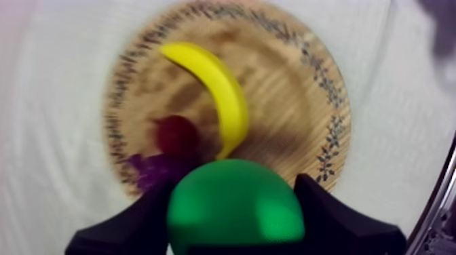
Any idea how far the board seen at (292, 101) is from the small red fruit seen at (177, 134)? 0.142m
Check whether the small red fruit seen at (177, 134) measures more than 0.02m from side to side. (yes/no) Yes
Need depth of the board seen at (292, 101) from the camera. 0.313m
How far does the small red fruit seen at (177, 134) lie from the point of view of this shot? 0.296m
